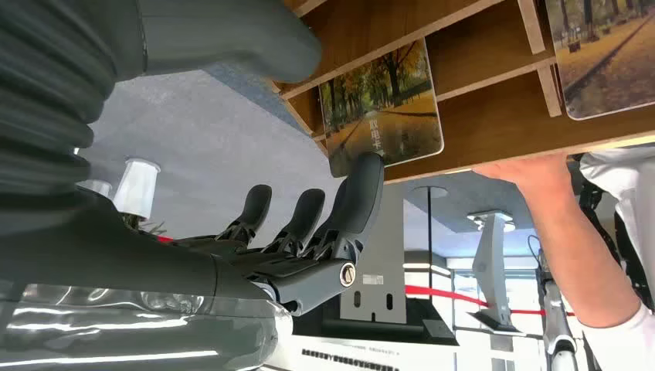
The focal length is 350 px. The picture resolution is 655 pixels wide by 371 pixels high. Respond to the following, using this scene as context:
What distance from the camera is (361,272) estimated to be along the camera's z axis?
99.1 centimetres

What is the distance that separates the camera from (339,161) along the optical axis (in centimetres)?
14.6

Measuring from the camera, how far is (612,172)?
0.667 metres

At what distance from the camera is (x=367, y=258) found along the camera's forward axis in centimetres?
100.3
